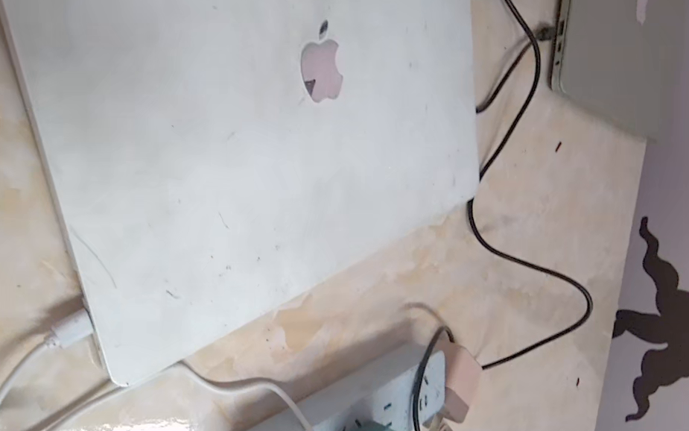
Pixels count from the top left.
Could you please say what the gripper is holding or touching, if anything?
No gripper is visible in this photo, so nothing can be seen being held or touched by it.
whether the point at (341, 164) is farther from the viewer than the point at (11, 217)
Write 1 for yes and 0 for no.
1
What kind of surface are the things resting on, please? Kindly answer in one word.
Table
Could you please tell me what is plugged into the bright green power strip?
The power strip is actually pale blue or white rather than bright green, and a pinkish adapter and a teal plug appear to be plugged into it.
